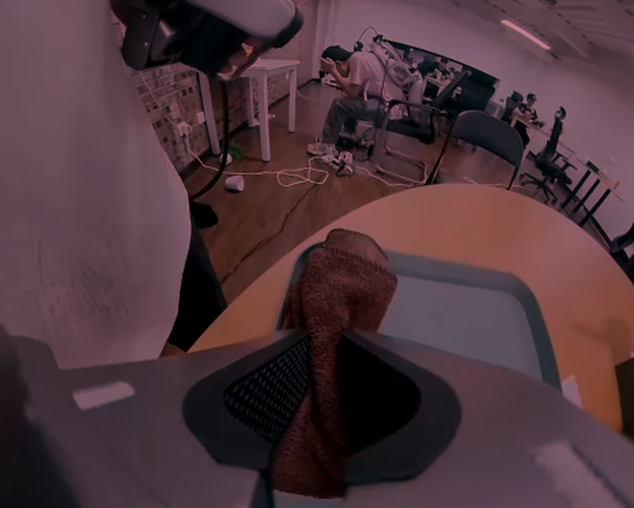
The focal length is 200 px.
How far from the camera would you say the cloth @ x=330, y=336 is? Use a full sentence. Measured from the camera, the cloth @ x=330, y=336 is 108mm away.
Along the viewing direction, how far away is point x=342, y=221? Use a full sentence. From where the picture was taken, point x=342, y=221 is about 208mm away.
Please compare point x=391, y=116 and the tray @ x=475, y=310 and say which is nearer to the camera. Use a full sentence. Of point x=391, y=116 and the tray @ x=475, y=310, the camera is closer to the tray @ x=475, y=310.
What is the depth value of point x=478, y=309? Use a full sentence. In this image, the depth of point x=478, y=309 is roughly 154mm.
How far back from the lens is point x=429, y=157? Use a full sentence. Looking through the camera, point x=429, y=157 is about 2006mm away.
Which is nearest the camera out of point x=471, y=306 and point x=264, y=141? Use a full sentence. Point x=471, y=306 and point x=264, y=141 differ in depth, and the closer of them is point x=471, y=306.
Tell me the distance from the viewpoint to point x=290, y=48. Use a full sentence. The camera's distance to point x=290, y=48 comes out to 2516mm.
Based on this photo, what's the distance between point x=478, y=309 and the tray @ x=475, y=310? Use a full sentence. The real-world distance between point x=478, y=309 and the tray @ x=475, y=310 is approximately 4mm.
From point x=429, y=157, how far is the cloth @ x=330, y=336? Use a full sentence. The distance from point x=429, y=157 to the cloth @ x=330, y=336 is 2563mm.
